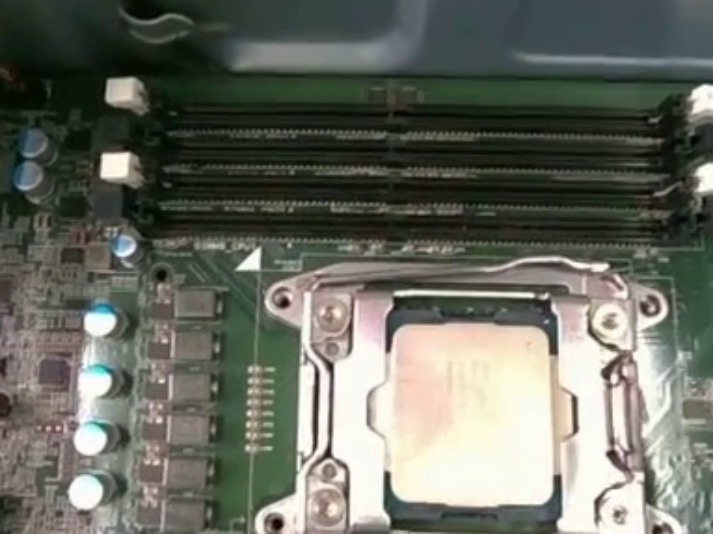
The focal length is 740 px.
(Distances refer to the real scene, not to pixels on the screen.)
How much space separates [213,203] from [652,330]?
0.118 metres

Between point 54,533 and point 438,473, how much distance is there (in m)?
0.095

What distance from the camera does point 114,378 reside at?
0.179 metres

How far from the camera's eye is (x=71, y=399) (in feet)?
0.603

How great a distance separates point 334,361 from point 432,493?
39 mm

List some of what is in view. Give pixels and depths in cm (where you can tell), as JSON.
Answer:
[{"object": "cpu cover", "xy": [352, 389], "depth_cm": 17.9}, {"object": "thin silver wire lever", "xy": [555, 261]}]

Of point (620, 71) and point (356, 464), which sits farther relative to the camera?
point (620, 71)

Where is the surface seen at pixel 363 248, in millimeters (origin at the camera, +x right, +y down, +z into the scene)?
(2, -5, 193)

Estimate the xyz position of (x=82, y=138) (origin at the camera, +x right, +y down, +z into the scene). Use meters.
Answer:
(-0.075, -0.035, 0.199)

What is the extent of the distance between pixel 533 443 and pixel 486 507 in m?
0.019

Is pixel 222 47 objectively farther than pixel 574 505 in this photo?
Yes

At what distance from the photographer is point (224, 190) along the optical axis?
193mm

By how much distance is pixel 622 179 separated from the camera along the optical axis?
0.643 feet

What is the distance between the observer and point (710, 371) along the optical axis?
18.8cm

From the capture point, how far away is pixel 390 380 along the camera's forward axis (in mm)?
179

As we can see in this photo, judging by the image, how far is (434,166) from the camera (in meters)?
0.197

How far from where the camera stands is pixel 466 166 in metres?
0.198
